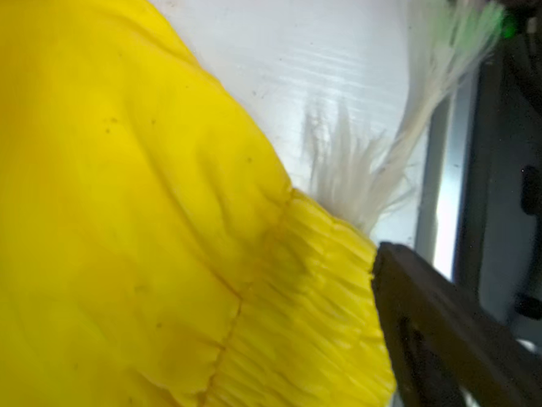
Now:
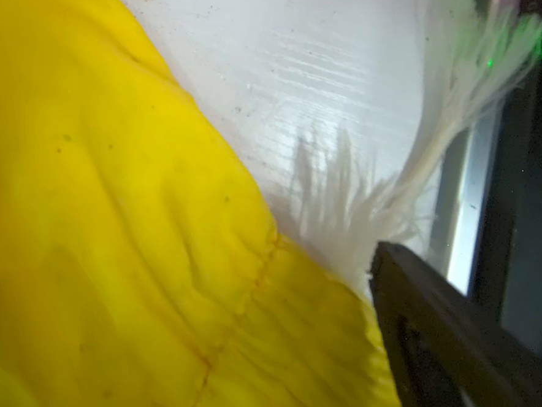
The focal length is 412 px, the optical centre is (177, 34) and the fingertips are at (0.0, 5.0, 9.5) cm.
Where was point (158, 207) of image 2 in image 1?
[194, 168]
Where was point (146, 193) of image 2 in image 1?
[183, 158]
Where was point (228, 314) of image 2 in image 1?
[255, 253]
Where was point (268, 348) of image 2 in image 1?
[290, 279]
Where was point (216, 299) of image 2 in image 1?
[245, 241]
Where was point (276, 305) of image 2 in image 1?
[295, 243]
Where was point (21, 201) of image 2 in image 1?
[79, 172]
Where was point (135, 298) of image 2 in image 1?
[177, 245]
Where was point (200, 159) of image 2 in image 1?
[227, 127]
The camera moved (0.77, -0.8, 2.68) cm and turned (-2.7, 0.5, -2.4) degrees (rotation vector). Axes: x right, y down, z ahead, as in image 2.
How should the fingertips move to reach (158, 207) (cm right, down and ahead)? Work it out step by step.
In image 1: (194, 168)
Lens distortion: small
Without the rotation = (194, 168) rotated by (2.7, -0.5, 2.4) degrees = (185, 147)
Shift in y = 147 - 207 = -60 px
Pixels from centre = 147 - 34 = 113 px
Depth = (focal length × move down - pixels from centre × move ahead) / shift = (412 × (-0.8) - 113 × 2.68) / (-60) = (-329.6 - 302.84) / (-60) = -632.44 / (-60) = 10.5 cm
Right of the camera ≈ -0.5 cm
Down from the camera ≈ 4.2 cm
From the fingertips = (right, down, depth) - fingertips = (-0.5, 4.2, 10.5) - (0.0, 5.0, 9.5) = (-0.5, -0.8, 1.0) cm
Between the fingers? maybe
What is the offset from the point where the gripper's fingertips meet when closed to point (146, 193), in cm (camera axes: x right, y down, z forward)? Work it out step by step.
In image 1: (183, 158)
Lens distortion: small
Without the rotation = (183, 158) rotated by (2.7, -0.5, 2.4) degrees = (175, 137)
Shift in y = 137 - 193 = -56 px
Pixels from centre = 137 - 34 = 103 px
Depth = (focal length × move down - pixels from centre × move ahead) / shift = (412 × (-0.8) - 103 × 2.68) / (-56) = (-329.6 - 276.04) / (-56) = -605.64 / (-56) = 10.8 cm
Right of the camera ≈ -0.8 cm
Down from the camera ≈ 3.9 cm
From the fingertips = (right, down, depth) - fingertips = (-0.8, 3.9, 10.8) - (0.0, 5.0, 9.5) = (-0.8, -1.1, 1.3) cm
Between the fingers? no
